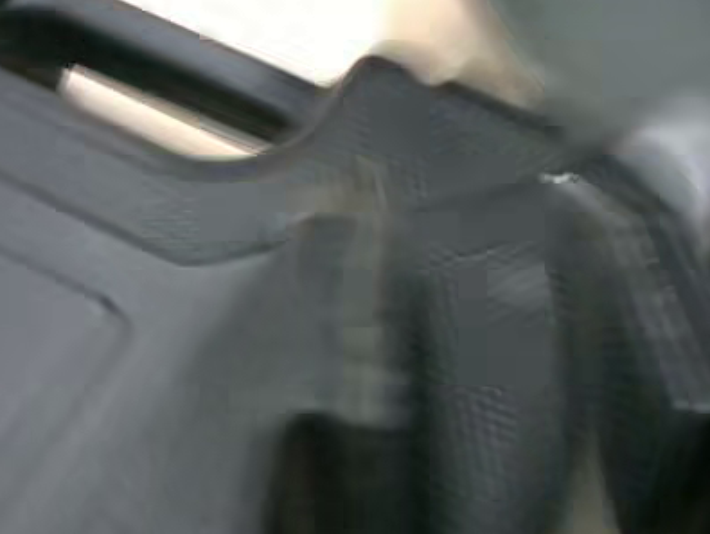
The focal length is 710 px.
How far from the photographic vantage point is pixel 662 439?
0.200ft

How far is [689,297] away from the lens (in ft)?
0.213

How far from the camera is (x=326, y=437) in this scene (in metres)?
0.064

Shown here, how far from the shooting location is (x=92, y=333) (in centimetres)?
11.0

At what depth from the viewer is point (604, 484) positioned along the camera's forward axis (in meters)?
0.072

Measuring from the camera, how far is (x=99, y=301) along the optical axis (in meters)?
0.112

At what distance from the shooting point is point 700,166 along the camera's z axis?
0.394 feet

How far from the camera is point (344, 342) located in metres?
0.074

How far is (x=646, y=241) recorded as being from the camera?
0.240ft
